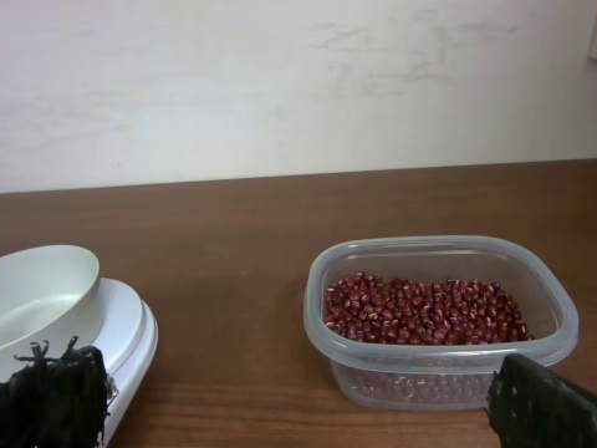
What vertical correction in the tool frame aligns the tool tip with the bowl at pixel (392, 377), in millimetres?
112 mm down.
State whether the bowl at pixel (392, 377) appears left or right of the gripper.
Right.
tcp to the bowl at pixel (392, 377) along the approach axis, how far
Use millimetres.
109 mm.
